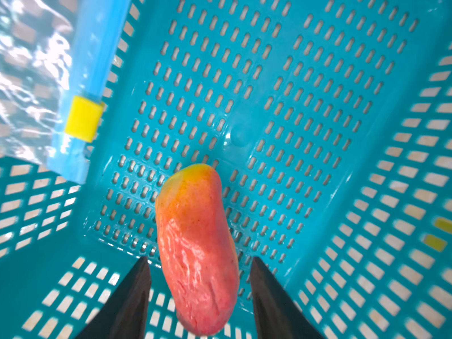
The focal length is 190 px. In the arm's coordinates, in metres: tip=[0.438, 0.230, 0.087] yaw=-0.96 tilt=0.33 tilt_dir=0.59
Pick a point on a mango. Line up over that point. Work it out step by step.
Mango: at (196, 245)
Spot straight below the gripper: (203, 245)
Error right in the picture ~ -0.004 m
Error up in the picture ~ -0.001 m
Picture right, in the arm's axes = (cos(yaw), sin(yaw)) = (cos(-0.96), sin(-0.96)) = (0.574, -0.819)
Picture up, in the arm's axes = (-sin(yaw), cos(yaw)) = (0.819, 0.574)
Move = error right * picture right + error up * picture up = -0.004 * (0.574, -0.819) + (-0.001) * (0.819, 0.574) = (-0.003, 0.003) m
Target = tip + move = (0.438, 0.230) + (-0.003, 0.003) = (0.435, 0.233) m
Length of the move = sqrt((-0.003)**2 + 0.003**2) = 0.004 m
Lined up to begin with (within 0.02 m)? 0.004 < 0.02, so yes
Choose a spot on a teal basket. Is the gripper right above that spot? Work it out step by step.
Teal basket: at (322, 99)
Spot straight below the gripper: (203, 245)
Error right in the picture ~ 0.092 m
Error up in the picture ~ 0.088 m
Picture right, in the arm's axes = (cos(yaw), sin(yaw)) = (cos(-0.96), sin(-0.96)) = (0.574, -0.819)
Picture up, in the arm's axes = (-sin(yaw), cos(yaw)) = (0.819, 0.574)
Move = error right * picture right + error up * picture up = 0.092 * (0.574, -0.819) + 0.088 * (0.819, 0.574) = (0.125, -0.025) m
Target = tip + move = (0.438, 0.230) + (0.125, -0.025) = (0.563, 0.205) m
Length of the move = sqrt(0.125**2 + (-0.025)**2) = 0.127 m
Lined up (within 0.02 m)? 0.127 >= 0.02, so no
